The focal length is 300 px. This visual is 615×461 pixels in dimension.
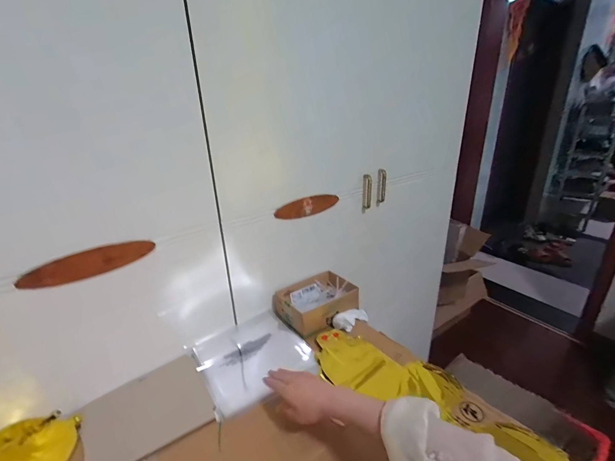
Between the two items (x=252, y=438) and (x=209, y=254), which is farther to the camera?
(x=209, y=254)

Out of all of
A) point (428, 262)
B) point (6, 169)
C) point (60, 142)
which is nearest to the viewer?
point (6, 169)

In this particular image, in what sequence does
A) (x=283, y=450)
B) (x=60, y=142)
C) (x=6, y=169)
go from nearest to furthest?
1. (x=283, y=450)
2. (x=6, y=169)
3. (x=60, y=142)

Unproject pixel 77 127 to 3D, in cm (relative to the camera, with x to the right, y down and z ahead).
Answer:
(-45.7, -20.4, 59.7)

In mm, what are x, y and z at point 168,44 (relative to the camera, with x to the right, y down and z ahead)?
(-288, -384, 621)

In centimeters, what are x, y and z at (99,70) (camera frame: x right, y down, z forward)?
(-41.7, -32.2, 60.4)

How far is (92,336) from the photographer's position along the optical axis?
56.8 cm

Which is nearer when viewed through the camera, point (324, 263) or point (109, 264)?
point (109, 264)

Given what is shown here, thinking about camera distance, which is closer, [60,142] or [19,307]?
[19,307]

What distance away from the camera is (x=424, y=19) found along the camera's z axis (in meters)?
0.366

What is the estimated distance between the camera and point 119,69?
61.5 cm

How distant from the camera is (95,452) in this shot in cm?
48.9

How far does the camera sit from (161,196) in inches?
26.16

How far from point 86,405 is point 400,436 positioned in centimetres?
55.5

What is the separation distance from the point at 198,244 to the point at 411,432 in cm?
52.8

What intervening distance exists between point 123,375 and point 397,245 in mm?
1146

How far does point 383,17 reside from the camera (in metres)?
0.426

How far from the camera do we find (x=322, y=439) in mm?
480

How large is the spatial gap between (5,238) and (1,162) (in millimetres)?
134

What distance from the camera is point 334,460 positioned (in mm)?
461

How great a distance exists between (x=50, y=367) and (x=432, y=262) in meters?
1.313

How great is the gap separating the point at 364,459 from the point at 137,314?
50.1 centimetres

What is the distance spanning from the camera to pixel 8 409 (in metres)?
0.489
